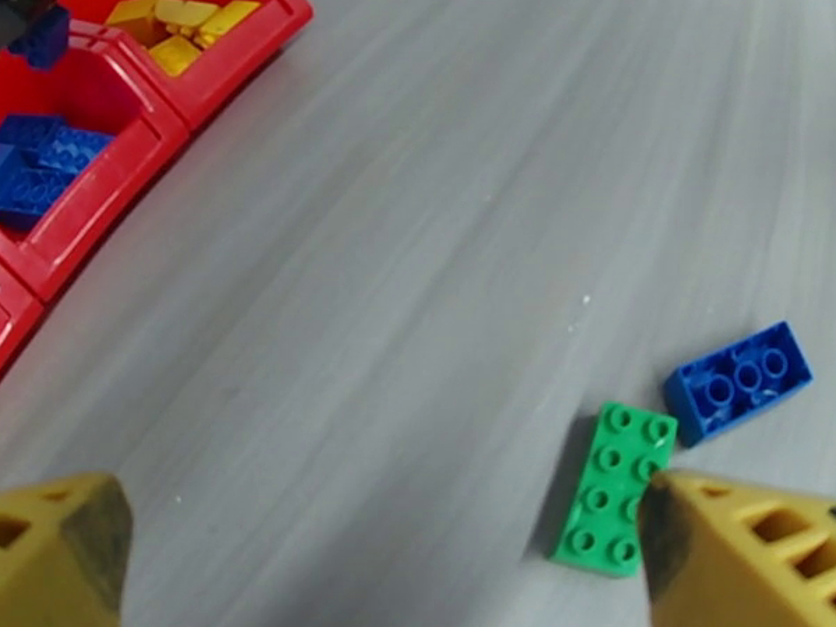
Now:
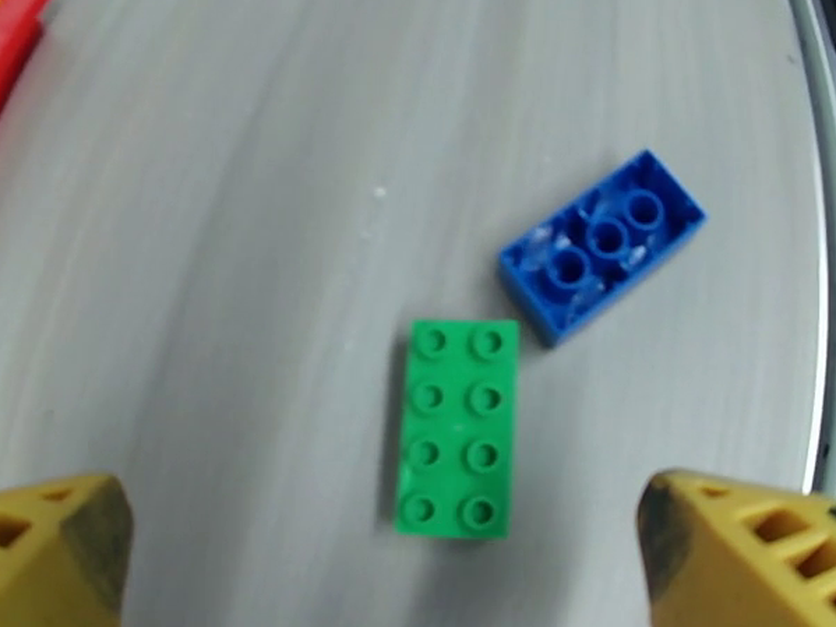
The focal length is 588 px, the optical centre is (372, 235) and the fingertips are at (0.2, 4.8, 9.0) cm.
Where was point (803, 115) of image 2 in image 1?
out of view
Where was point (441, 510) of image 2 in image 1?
[598, 544]
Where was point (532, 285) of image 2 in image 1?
[694, 395]
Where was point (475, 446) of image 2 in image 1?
[633, 502]
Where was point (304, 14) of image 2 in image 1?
[544, 133]
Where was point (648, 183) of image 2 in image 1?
[780, 345]
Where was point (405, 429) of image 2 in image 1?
[584, 479]
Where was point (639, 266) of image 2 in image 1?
[763, 402]
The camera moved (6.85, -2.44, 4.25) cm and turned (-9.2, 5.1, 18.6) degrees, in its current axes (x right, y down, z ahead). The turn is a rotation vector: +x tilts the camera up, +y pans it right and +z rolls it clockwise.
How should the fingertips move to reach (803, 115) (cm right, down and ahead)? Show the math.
Match in image 1: out of view, so can't triangulate
Depth by eye: about 18.9 cm
Right of the camera: about 18.2 cm
Down from the camera: about -5.0 cm
From the fingertips = (right, down, depth) - fingertips = (18.2, -5.0, 18.9) - (0.2, 4.8, 9.0) = (18.0, -9.8, 9.9) cm
Would the fingertips close on that exact spot? no
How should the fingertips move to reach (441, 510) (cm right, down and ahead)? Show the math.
Match in image 1: (598, 544)
Lens distortion: too large to triangulate
Depth by eye: about 14.7 cm
Right of the camera: about 1.9 cm
Down from the camera: about 7.6 cm
From the fingertips = (right, down, depth) - fingertips = (1.9, 7.6, 14.7) - (0.2, 4.8, 9.0) = (1.7, 2.8, 5.7) cm
Would the fingertips close on that exact spot? no
